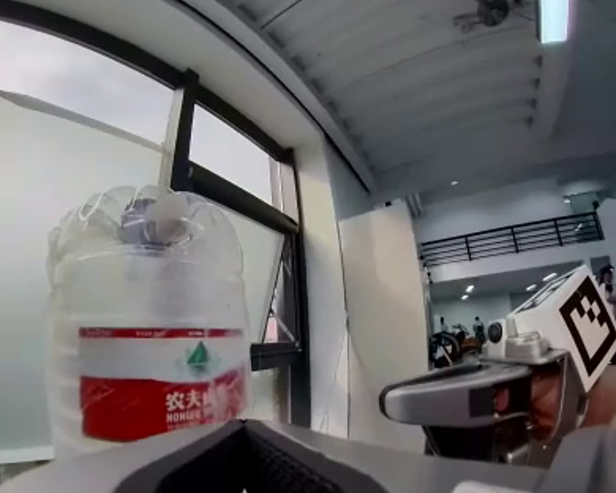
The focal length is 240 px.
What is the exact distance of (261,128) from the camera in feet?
5.612

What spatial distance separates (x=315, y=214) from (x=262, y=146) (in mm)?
643

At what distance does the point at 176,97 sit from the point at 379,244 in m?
1.357

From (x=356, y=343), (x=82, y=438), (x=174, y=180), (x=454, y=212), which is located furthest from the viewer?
(x=454, y=212)

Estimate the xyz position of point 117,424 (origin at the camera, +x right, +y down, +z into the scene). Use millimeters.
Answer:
(-147, 137, 113)

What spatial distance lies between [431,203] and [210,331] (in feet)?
29.514

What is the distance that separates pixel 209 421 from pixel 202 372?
0.048 m

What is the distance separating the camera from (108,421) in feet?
0.364

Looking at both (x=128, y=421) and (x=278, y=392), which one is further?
(x=278, y=392)

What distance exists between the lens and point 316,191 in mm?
1718

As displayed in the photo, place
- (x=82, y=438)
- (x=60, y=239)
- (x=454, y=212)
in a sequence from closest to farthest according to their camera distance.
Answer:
(x=82, y=438) < (x=60, y=239) < (x=454, y=212)

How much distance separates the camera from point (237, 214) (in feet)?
4.278

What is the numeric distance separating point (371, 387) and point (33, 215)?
1.628 m

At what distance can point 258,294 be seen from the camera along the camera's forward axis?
4.652 ft

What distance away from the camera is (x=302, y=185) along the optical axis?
5.904 ft

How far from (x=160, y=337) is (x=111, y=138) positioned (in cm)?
102.5

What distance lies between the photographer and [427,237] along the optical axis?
7.790 meters

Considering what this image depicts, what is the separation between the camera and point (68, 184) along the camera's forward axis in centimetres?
56.8

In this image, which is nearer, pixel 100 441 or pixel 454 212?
pixel 100 441

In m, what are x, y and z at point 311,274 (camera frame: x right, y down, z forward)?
(0.028, 0.174, 1.548)

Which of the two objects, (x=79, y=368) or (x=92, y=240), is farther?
(x=92, y=240)

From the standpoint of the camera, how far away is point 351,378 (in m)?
1.211

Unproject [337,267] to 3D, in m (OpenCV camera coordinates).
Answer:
(0.177, 0.125, 1.469)
